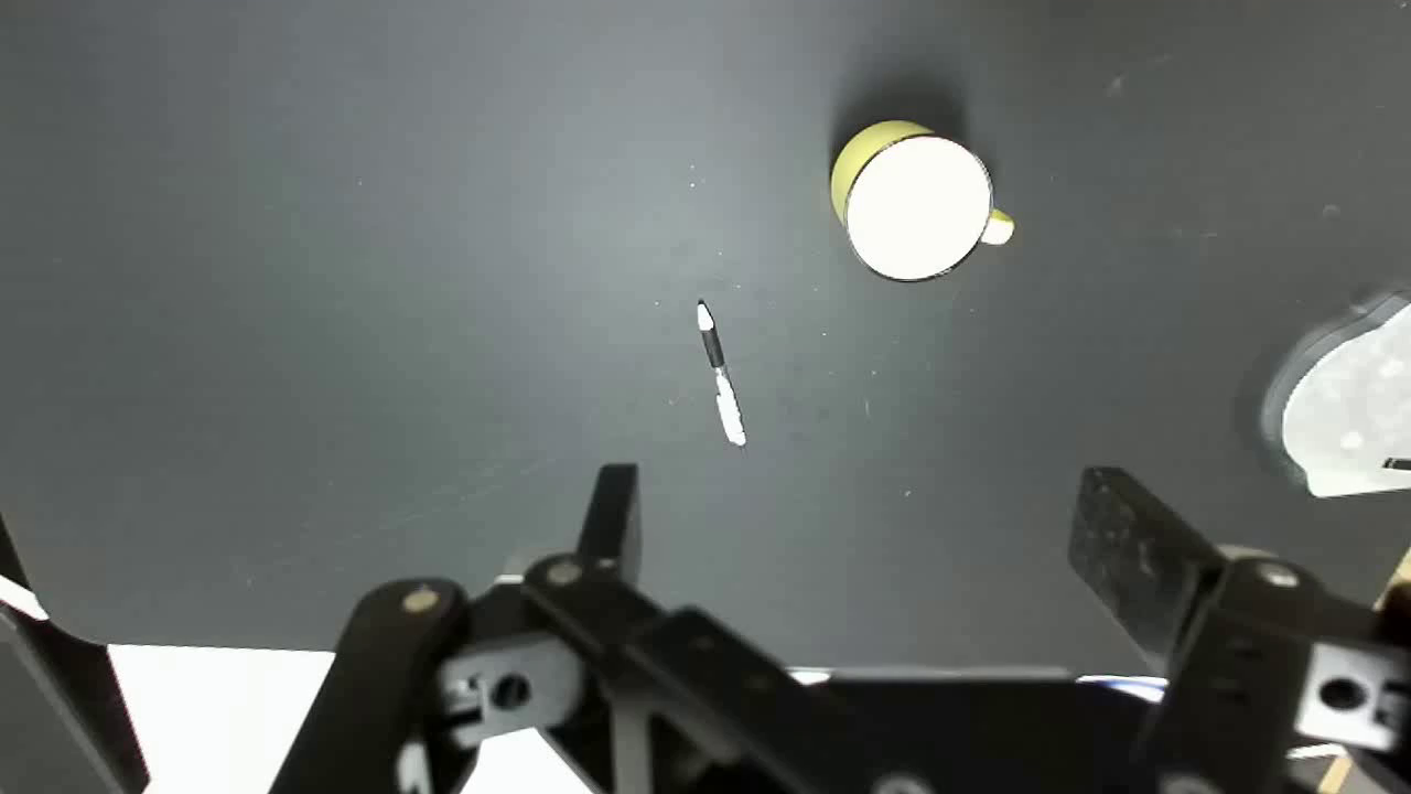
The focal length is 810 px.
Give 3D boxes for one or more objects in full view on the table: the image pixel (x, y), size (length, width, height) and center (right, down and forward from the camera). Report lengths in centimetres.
yellow mug: [912, 202], [10.5, 9.2, 8.6], [13.7, -14.0, 55.8] cm

